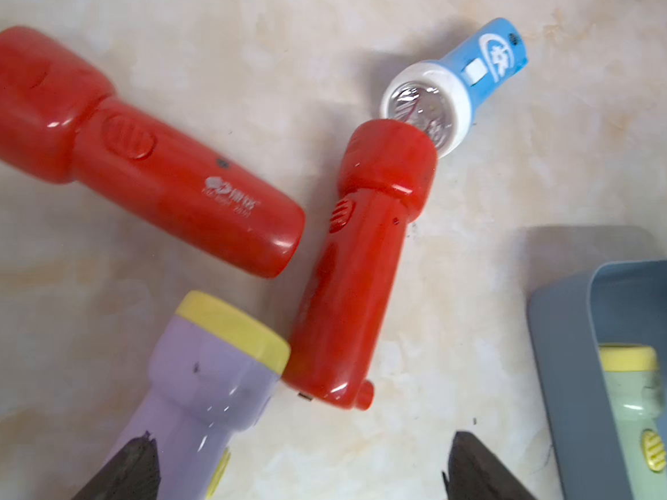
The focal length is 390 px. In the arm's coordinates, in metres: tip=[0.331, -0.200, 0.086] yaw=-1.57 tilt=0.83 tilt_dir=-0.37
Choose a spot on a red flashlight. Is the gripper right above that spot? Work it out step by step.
Red flashlight: pixel (46, 115)
Going straight down, the gripper lands at: (254, 435)
Gap right in the picture ≈ -0.073 m
Gap up in the picture ≈ 0.094 m
Picture right, in the arm's axes = (cos(yaw), sin(yaw)) = (cos(-1.57), sin(-1.57)) = (0.001, -1.000)
Picture up, in the arm's axes = (-sin(yaw), cos(yaw)) = (1.000, 0.001)
Move = gap right × picture right + gap up × picture up = -0.073 × (0.001, -1.000) + 0.094 × (1.000, 0.001) = (0.094, 0.073) m
Target = tip + move = (0.331, -0.200) + (0.094, 0.073) = (0.425, -0.127) m
Length of the move = √(0.094² + 0.073²) = 0.119 m
Lined up (within 0.02 m)? 0.119 ≥ 0.02, so no
